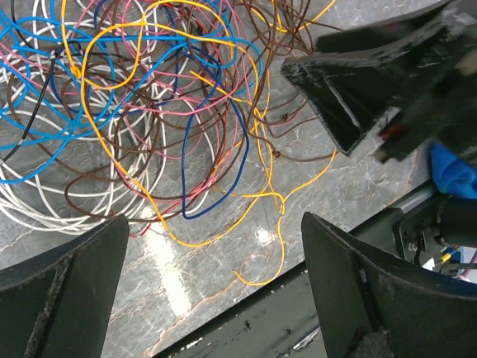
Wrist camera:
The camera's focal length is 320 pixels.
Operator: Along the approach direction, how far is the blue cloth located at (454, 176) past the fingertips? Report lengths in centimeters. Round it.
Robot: 19cm
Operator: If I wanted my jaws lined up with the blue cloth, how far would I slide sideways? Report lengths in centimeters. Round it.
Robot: right by 31cm
